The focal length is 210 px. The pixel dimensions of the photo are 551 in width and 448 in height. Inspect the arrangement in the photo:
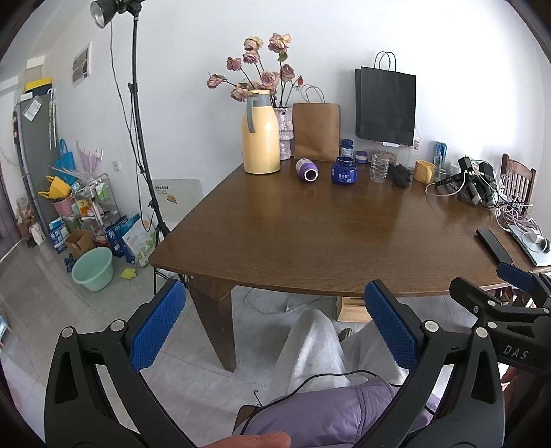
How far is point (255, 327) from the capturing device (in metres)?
0.976

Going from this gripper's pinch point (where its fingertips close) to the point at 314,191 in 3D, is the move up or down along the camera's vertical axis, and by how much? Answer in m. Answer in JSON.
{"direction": "up", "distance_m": 0.121}

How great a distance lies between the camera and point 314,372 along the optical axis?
322 mm

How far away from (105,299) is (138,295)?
293 mm

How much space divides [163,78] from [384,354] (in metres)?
1.515

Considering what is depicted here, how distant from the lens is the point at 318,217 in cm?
49.7

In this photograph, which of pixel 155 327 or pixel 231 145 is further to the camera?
pixel 231 145

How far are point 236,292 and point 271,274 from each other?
0.929 metres

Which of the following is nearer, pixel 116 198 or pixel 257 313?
pixel 257 313

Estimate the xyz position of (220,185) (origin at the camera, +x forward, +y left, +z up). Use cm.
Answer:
(68.5, 17.7, 11.3)

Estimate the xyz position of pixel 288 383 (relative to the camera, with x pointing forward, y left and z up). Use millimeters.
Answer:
(302, -26, -297)

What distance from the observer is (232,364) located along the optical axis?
72.9cm

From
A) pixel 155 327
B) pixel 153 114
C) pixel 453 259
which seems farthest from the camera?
pixel 153 114

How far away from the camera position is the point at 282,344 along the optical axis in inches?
35.11

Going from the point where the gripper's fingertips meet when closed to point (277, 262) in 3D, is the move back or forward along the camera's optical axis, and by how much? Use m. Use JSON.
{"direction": "forward", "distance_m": 0.240}

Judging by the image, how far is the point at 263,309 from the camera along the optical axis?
42.36 inches

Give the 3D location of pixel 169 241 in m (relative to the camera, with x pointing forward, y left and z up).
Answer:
(0.428, 0.230, -0.047)

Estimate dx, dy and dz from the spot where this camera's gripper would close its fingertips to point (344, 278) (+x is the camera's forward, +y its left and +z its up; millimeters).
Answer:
(198, -117, -63)

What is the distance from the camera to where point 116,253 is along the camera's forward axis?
4.561 feet

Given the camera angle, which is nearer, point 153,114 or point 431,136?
point 431,136

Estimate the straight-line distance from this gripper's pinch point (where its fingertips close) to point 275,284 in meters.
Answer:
0.206

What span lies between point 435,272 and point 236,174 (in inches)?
27.69

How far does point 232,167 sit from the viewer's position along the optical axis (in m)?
1.107

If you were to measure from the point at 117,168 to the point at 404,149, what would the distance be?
1.877 metres

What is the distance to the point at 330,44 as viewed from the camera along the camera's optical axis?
69.1 centimetres

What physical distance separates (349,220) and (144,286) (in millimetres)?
1324

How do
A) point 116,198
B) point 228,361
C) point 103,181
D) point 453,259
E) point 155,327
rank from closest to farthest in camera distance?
point 155,327
point 453,259
point 228,361
point 103,181
point 116,198
